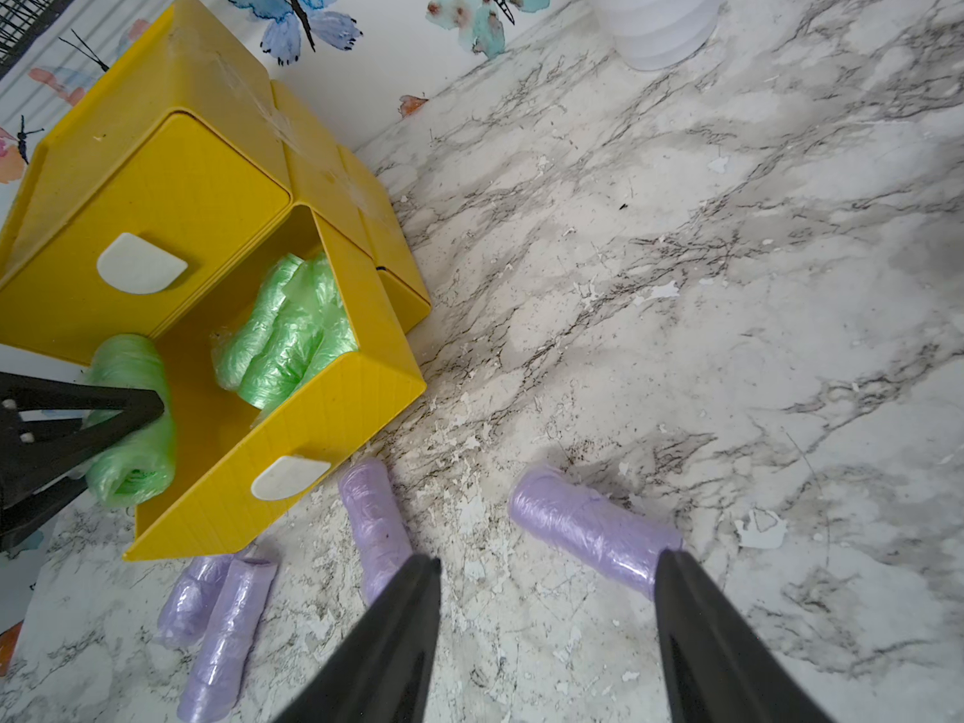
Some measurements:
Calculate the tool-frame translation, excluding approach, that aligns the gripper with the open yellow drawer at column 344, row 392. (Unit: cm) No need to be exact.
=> Shift 11 cm left and 5 cm down.
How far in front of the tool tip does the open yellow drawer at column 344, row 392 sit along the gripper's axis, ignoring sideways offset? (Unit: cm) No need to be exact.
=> 14 cm or so.
